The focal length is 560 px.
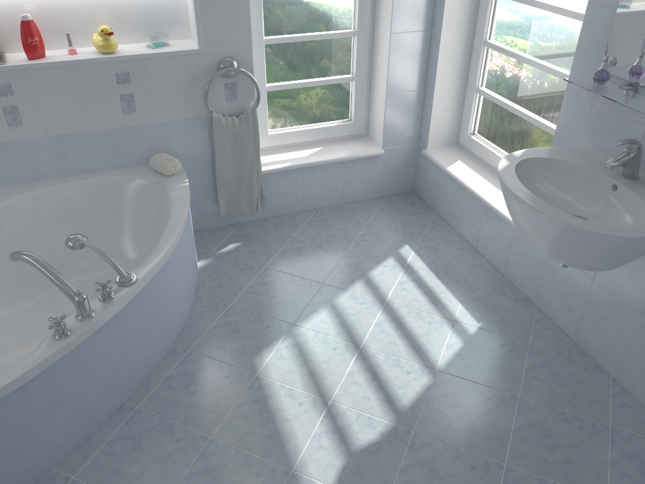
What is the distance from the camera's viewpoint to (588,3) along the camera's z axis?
2.06 meters

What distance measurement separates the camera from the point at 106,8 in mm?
2622

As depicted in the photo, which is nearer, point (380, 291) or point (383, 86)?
point (380, 291)

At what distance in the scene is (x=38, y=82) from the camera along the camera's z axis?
2.51 metres

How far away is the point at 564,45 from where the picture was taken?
8.12 feet

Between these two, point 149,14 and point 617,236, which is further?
point 149,14

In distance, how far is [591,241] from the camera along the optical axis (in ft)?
5.55

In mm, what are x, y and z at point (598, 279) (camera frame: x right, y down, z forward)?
(1122, 152, 2268)

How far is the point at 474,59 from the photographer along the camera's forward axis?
10.1ft

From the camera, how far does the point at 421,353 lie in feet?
7.88

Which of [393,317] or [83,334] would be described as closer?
[83,334]

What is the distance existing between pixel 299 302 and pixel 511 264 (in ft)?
3.53

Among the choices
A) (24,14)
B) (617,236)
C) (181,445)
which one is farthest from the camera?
(24,14)

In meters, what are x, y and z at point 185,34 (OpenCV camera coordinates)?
(-0.69, -1.04, 2.81)

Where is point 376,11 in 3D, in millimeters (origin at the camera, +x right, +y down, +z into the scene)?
(298, -1274, 3091)

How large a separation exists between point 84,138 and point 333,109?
1.40 m

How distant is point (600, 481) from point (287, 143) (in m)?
2.31

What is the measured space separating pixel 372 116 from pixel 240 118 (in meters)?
0.90

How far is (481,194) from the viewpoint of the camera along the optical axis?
289cm

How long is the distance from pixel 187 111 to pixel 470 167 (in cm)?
157

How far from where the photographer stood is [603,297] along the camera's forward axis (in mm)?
2265

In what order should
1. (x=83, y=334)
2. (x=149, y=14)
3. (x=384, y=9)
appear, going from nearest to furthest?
(x=83, y=334)
(x=149, y=14)
(x=384, y=9)

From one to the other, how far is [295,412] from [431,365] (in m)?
0.62
